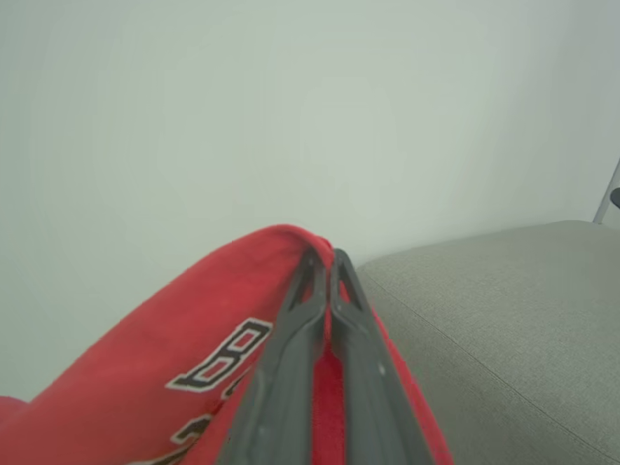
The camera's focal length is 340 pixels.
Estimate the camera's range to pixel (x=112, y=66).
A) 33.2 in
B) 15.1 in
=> B) 15.1 in
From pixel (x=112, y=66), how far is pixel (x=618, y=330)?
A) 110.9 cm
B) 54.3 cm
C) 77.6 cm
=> C) 77.6 cm
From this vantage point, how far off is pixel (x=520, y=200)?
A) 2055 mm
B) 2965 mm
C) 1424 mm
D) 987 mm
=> D) 987 mm
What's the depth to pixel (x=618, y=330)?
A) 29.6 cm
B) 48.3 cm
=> B) 48.3 cm
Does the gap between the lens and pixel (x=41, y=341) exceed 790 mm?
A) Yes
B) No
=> B) No
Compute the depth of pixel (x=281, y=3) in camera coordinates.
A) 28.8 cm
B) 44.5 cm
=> B) 44.5 cm
